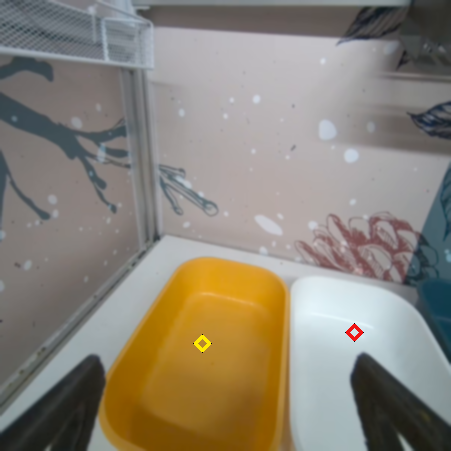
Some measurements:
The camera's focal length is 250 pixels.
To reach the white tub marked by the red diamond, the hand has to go right.
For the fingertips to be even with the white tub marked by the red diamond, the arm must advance 19.8 cm.
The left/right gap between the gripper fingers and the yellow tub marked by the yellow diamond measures 3.0 cm to the left.
